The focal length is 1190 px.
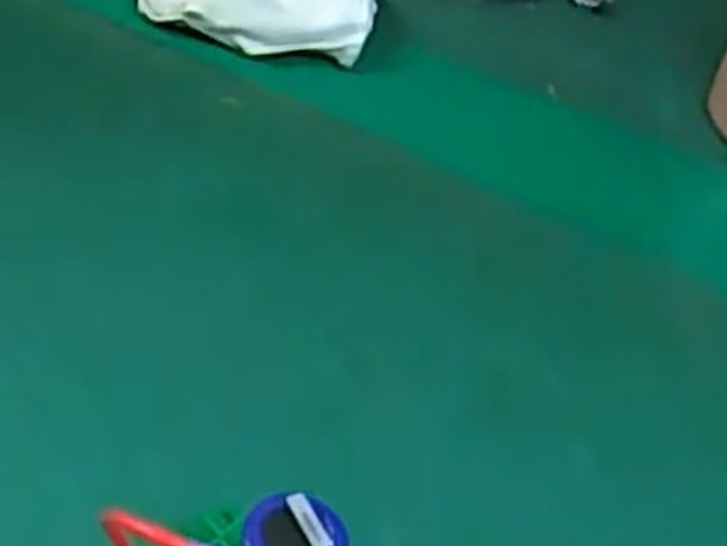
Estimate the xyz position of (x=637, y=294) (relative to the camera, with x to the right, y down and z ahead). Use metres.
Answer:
(0.114, 0.008, 0.528)

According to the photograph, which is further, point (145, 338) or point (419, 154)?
point (419, 154)

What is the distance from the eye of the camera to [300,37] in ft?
1.98

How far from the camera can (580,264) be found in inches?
20.97

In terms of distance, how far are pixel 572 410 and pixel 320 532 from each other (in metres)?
0.16

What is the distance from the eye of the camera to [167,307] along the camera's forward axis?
0.48 m

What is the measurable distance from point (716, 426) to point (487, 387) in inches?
3.37

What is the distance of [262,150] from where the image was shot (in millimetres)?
554

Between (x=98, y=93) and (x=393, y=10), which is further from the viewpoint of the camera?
(x=393, y=10)

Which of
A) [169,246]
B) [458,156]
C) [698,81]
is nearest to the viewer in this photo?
[169,246]

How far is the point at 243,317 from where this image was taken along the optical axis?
48.3 centimetres

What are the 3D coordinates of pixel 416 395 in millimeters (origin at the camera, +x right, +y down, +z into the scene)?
(19, 45, 465)

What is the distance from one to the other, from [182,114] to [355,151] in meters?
0.09

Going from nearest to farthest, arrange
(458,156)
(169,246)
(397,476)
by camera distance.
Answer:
(397,476) < (169,246) < (458,156)

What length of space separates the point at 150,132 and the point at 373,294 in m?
0.14

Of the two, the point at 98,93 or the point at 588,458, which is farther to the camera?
the point at 98,93

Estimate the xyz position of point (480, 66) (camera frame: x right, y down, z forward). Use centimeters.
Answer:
(6.1, -10.8, 63.2)

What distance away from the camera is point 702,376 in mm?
500

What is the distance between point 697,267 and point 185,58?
0.856 ft

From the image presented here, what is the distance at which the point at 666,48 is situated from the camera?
0.67 metres

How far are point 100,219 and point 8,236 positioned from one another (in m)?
0.04

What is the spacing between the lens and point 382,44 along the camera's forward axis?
0.63 meters

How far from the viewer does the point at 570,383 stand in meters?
0.48
